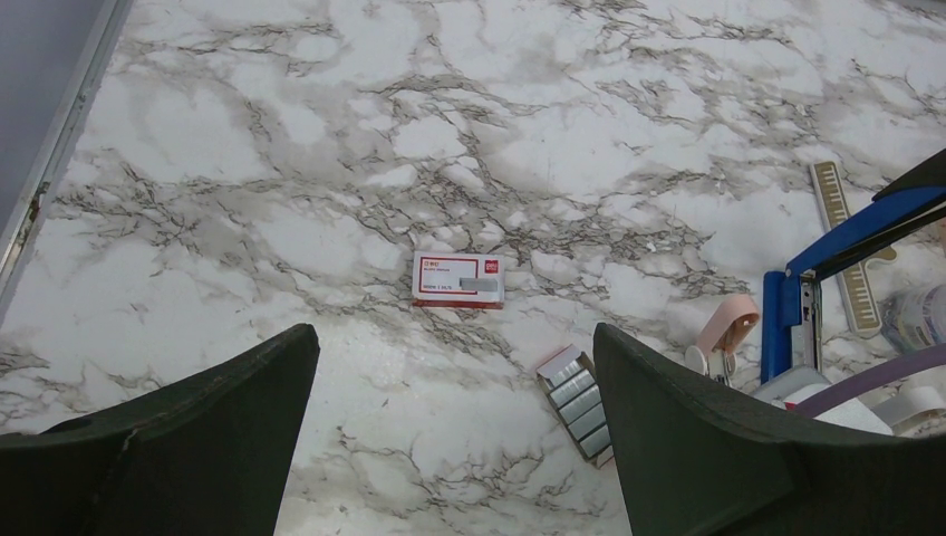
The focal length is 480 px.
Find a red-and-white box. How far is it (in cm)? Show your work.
Pixel: (457, 278)
Edges: (412, 278), (503, 282)
Size in the image = √((503 - 412)² + (282 - 278)²) = 91 px
True size ≈ 6.6 cm
Depth = focal length · true size / size in the image = 480 · 6.6 / 91 = 34.8 cm
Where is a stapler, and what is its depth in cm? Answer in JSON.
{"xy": [908, 206], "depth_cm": 28.5}
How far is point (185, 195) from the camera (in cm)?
36.7
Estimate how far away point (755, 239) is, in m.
0.403
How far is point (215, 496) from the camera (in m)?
0.090
